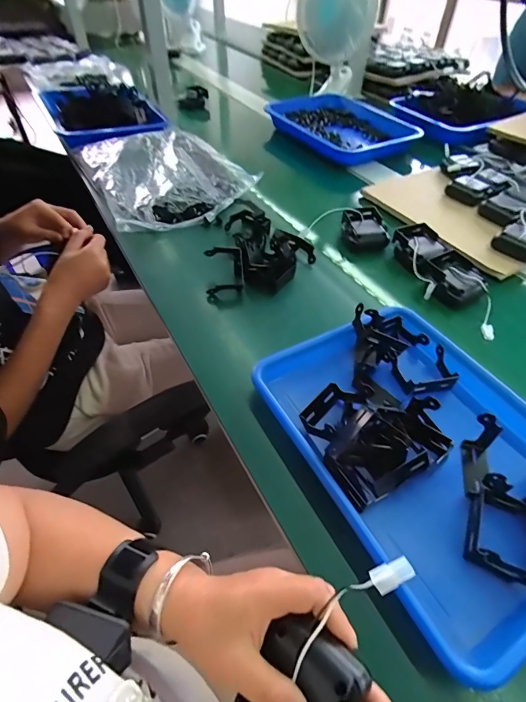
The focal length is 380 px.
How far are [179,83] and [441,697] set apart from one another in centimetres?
231.0

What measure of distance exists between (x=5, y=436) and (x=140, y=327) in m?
0.40

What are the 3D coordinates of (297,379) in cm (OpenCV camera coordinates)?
(4.3, 3.5, 46.3)

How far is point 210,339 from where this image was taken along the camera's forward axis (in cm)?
73.9

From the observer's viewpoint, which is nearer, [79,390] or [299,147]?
[79,390]

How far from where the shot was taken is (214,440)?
123.3cm

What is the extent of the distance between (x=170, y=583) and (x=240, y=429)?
0.57 m

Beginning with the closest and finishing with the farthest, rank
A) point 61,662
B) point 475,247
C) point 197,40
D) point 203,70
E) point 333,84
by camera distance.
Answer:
point 61,662 → point 475,247 → point 333,84 → point 197,40 → point 203,70

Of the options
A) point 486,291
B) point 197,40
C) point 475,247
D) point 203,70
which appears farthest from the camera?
point 203,70

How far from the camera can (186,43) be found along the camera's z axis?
5.273 feet

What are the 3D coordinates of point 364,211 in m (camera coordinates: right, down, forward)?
(0.187, -0.258, 0.692)

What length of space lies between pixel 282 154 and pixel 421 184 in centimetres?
51.1

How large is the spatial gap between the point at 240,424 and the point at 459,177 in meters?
0.69

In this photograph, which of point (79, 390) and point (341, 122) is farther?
point (341, 122)

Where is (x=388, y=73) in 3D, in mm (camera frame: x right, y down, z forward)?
(397, -882, 1192)

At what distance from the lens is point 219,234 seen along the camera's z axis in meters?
0.68

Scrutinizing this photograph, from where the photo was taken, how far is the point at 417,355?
49.1 cm

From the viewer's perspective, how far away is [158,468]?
3.944 feet

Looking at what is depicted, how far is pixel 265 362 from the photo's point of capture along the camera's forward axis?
0.44 meters

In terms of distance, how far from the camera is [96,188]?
767 mm

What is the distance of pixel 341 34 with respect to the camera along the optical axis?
3.330ft

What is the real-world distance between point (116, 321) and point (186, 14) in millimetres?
1450

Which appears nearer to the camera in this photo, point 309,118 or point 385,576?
point 385,576
